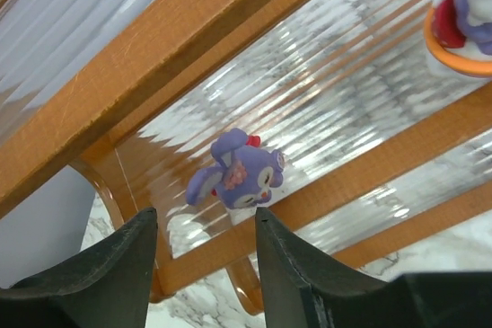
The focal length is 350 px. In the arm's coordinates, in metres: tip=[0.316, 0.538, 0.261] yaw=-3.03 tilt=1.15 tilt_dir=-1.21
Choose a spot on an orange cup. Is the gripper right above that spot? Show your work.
Orange cup: pixel (474, 66)
Where the gripper would land: (329, 232)
Gap right in the image ≈ 0.107 m
Gap up in the image ≈ 0.057 m
Image right, in the arm's axes = (cos(yaw), sin(yaw)) = (cos(-3.03), sin(-3.03)) = (-0.994, -0.111)
Image up, in the arm's axes = (-sin(yaw), cos(yaw)) = (0.111, -0.994)
Move = gap right · image right + gap up · image up = 0.107 · (-0.994, -0.111) + 0.057 · (0.111, -0.994) = (-0.100, -0.069) m
Target = tip + move = (0.316, 0.538) + (-0.100, -0.069) = (0.216, 0.469) m
Length of the move = √((-0.100)² + (-0.069)²) = 0.121 m
Lined up (within 0.02 m)? 0.121 ≥ 0.02, so no
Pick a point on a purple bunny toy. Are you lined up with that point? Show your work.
Purple bunny toy: pixel (237, 177)
Where the gripper would land: (329, 232)
Gap right in the image ≈ 0.003 m
Gap up in the image ≈ 0.020 m
Image right, in the arm's axes = (cos(yaw), sin(yaw)) = (cos(-3.03), sin(-3.03)) = (-0.994, -0.111)
Image up, in the arm's axes = (-sin(yaw), cos(yaw)) = (0.111, -0.994)
Move = gap right · image right + gap up · image up = 0.003 · (-0.994, -0.111) + 0.020 · (0.111, -0.994) = (-0.001, -0.020) m
Target = tip + move = (0.316, 0.538) + (-0.001, -0.020) = (0.315, 0.518) m
Length of the move = √((-0.001)² + (-0.020)²) = 0.02002 m
Lined up (within 0.02 m)? 0.02002 ≥ 0.02, so no
